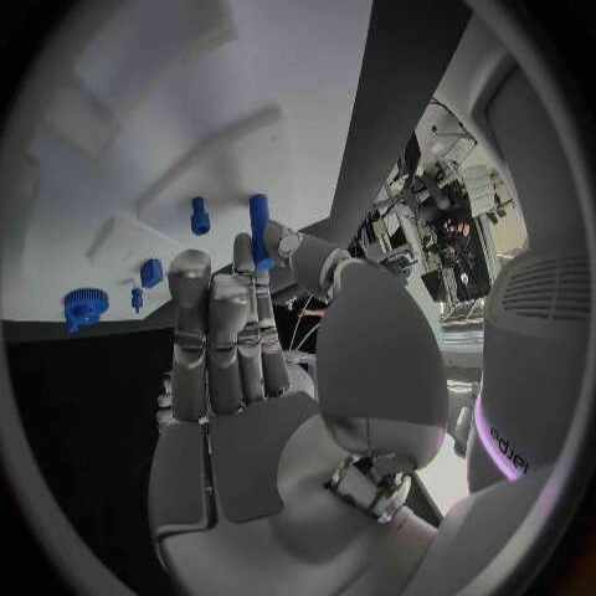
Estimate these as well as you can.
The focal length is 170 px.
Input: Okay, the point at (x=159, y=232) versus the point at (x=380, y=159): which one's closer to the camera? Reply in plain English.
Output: The point at (x=159, y=232).
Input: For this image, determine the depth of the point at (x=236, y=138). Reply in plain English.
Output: That's 7.8 centimetres.
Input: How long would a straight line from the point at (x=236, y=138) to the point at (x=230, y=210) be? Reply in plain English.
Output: I get 6.2 centimetres.
